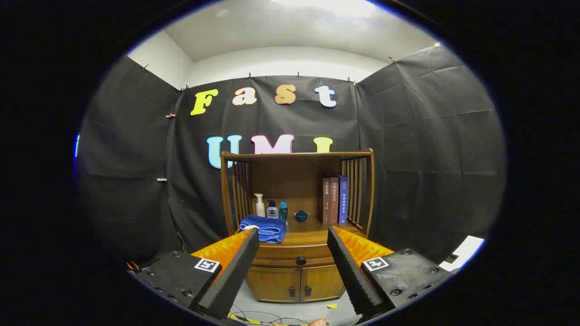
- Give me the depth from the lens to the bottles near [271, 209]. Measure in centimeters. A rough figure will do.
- around 72 centimeters
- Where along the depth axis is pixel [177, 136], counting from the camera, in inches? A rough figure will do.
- around 42 inches
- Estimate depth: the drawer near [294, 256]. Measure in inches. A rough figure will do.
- around 19 inches
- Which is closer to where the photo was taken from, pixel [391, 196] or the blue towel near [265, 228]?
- the blue towel near [265, 228]
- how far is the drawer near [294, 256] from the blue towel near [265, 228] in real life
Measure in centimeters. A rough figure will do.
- around 17 centimeters
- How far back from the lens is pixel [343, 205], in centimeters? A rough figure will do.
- around 67 centimeters
